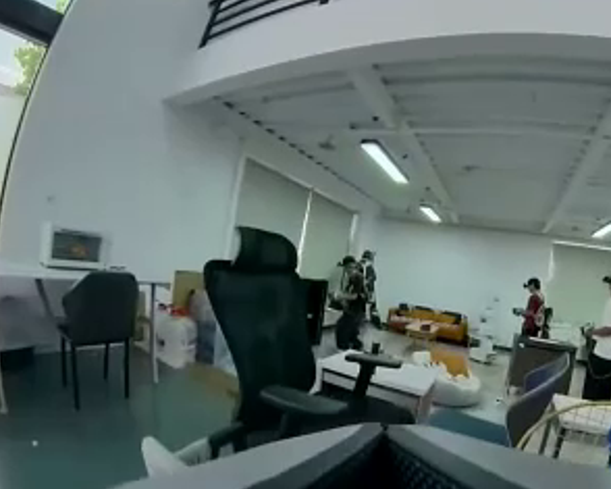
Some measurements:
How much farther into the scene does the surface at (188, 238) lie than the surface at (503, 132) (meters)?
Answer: 1.11
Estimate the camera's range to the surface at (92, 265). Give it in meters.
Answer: 1.93
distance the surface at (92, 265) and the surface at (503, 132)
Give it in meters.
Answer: 3.25
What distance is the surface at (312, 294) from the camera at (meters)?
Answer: 4.48
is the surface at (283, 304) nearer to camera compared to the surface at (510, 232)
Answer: Yep
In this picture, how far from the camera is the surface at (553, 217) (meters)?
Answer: 3.66
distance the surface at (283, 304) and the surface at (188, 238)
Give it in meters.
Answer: 2.46
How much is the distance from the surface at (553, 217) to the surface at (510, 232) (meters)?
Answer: 0.70
